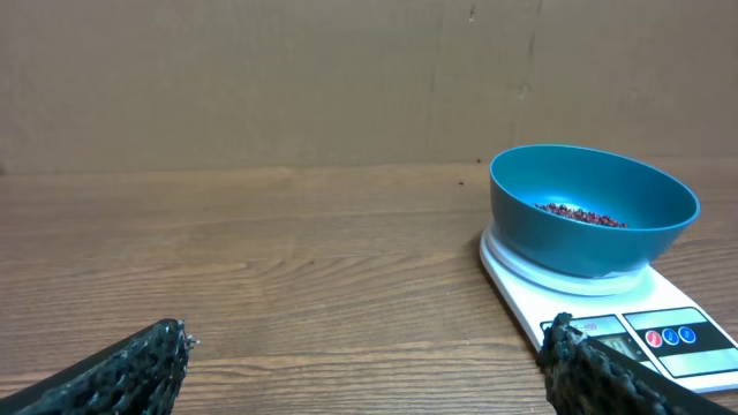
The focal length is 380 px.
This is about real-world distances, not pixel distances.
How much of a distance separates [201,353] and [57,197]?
15.62 inches

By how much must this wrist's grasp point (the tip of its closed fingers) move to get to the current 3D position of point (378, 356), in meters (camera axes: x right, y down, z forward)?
(0.007, 0.082, 0.197)

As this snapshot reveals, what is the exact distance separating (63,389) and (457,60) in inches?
23.00

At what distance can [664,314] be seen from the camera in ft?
1.002

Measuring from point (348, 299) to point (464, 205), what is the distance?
0.760 feet

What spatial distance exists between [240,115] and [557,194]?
449mm

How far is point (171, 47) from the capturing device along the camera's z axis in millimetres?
511

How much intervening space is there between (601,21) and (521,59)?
0.409ft

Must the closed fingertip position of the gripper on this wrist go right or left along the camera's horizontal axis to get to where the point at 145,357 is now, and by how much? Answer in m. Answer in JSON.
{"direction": "left", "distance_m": 0.047}

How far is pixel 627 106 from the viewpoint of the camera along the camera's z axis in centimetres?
61.8

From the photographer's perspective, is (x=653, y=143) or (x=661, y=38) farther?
(x=653, y=143)

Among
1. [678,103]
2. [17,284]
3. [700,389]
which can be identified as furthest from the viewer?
[678,103]

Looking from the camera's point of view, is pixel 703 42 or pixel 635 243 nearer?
pixel 635 243

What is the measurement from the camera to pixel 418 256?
0.406 m

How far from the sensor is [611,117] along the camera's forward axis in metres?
0.624

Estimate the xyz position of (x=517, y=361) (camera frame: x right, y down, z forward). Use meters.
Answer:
(0.114, 0.119, 0.290)

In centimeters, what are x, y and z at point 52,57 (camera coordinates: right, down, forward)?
(-43.0, -20.5, 50.2)

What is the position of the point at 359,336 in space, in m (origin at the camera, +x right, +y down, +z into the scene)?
(-0.010, 0.106, 0.310)

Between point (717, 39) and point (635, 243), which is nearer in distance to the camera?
point (635, 243)

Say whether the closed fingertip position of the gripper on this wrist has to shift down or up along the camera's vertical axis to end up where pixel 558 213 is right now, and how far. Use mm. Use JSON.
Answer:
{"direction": "up", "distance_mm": 28}

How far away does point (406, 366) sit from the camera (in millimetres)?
285

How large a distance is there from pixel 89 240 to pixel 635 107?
0.816 metres

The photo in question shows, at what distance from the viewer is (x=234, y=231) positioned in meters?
0.446

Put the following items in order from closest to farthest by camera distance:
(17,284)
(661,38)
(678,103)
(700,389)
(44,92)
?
(700,389) < (17,284) < (44,92) < (661,38) < (678,103)

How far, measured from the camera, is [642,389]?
65 mm

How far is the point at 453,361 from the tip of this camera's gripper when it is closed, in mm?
222

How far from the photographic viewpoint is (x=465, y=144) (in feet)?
2.046
